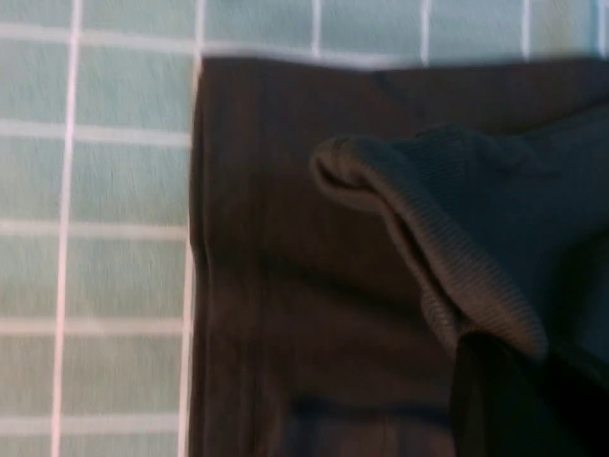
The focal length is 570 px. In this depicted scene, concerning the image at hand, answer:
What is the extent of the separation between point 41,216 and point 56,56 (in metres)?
0.06

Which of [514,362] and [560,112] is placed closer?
[514,362]

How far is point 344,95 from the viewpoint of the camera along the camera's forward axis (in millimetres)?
239

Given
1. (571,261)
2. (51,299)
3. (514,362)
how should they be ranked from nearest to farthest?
(514,362) < (51,299) < (571,261)

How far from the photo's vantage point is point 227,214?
0.740ft

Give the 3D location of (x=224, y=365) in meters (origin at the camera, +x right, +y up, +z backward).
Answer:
(-0.031, -0.054, -0.223)

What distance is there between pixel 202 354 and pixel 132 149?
8.3 centimetres

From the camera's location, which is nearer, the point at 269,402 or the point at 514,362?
the point at 514,362

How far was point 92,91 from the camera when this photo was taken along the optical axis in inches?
8.40

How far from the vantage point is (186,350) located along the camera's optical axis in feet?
0.73

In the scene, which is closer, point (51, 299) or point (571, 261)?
point (51, 299)

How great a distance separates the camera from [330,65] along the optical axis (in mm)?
237

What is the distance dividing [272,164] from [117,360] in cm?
9.7

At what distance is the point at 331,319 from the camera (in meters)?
0.23

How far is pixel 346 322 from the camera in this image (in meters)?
0.23

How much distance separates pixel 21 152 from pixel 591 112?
0.23 m

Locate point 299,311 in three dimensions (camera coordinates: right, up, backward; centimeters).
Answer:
(-0.2, -3.3, -22.9)

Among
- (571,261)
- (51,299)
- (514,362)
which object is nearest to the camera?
(514,362)

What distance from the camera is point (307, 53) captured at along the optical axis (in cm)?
23.2

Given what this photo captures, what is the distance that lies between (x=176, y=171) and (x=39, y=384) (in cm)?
9.4

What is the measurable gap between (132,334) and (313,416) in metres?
0.08

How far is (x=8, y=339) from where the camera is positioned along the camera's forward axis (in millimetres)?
207

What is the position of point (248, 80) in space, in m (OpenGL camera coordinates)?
(-0.022, 0.059, -0.230)
